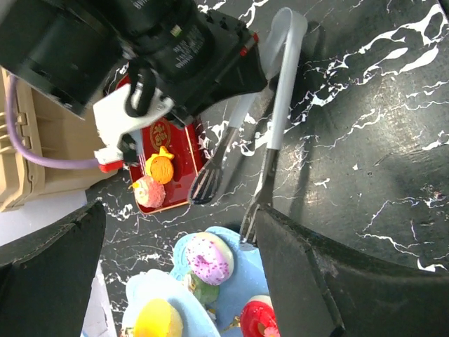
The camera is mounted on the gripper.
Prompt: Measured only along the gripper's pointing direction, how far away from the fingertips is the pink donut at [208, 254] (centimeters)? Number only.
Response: 8

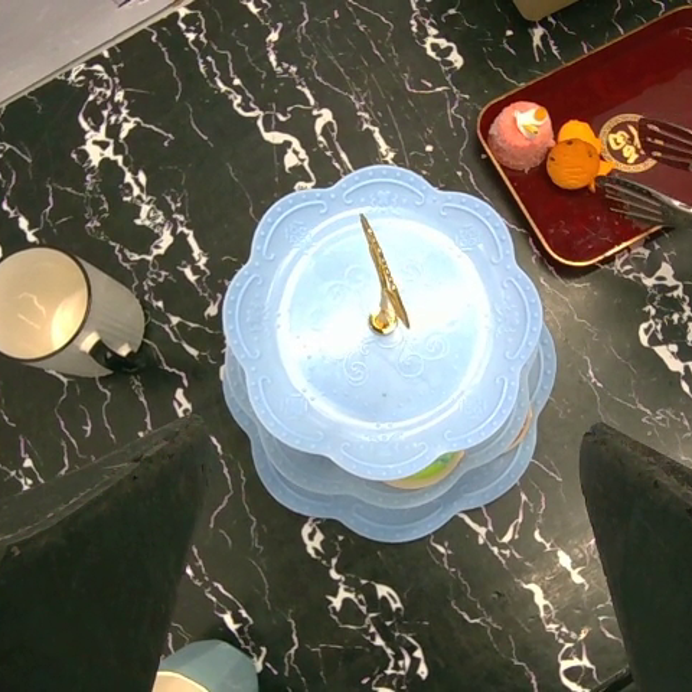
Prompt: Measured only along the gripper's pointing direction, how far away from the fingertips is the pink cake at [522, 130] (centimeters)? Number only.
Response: 39

